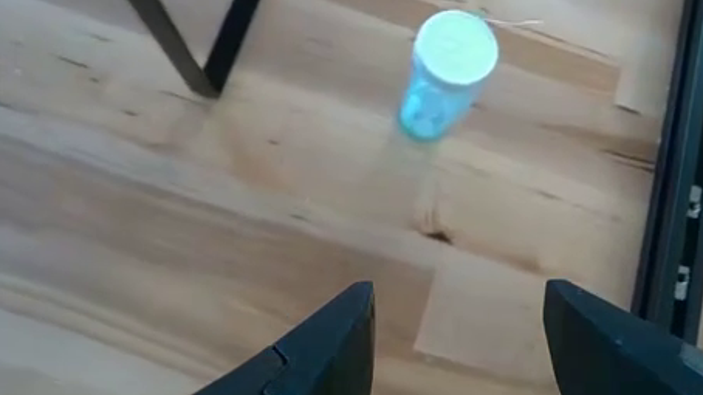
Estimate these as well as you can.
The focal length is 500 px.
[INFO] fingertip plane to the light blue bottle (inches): 2.9
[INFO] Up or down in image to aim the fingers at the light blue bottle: up
